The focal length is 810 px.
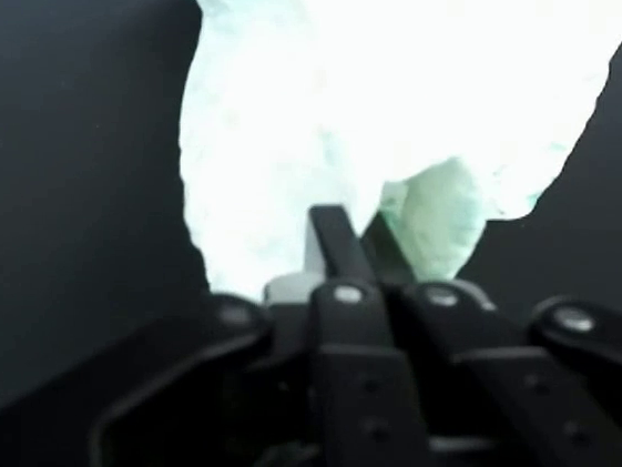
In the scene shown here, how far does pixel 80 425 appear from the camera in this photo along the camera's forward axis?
0.094m

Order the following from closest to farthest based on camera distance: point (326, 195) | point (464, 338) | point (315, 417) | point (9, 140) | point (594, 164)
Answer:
point (315, 417) < point (464, 338) < point (326, 195) < point (9, 140) < point (594, 164)

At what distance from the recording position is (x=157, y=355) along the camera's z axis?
0.109m

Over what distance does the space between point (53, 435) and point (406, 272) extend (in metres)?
0.071

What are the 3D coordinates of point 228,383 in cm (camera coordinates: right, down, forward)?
(-1.2, 2.1, 11.9)

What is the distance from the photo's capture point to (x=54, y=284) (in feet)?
1.110

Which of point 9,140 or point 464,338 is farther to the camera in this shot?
point 9,140

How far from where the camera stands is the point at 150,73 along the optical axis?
0.318 meters

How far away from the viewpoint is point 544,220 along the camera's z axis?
1.252 ft

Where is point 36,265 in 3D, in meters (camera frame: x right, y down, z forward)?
(-0.116, 0.014, 0.334)

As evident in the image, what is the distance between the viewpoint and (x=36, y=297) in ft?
1.109

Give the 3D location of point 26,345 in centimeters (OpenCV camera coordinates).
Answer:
(-12.3, 4.9, 34.4)

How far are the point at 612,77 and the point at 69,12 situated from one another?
0.230 meters

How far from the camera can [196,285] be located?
352mm

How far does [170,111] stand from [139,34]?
0.033m

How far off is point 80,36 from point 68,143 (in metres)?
0.044

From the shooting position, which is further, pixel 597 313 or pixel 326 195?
pixel 326 195

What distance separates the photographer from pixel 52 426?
0.307 ft

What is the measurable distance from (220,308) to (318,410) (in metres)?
0.029

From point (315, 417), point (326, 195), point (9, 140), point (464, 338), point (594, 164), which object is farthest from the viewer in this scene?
point (594, 164)

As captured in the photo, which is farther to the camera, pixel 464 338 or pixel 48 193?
pixel 48 193

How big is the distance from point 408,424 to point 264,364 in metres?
0.033

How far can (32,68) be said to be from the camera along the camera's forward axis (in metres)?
0.306
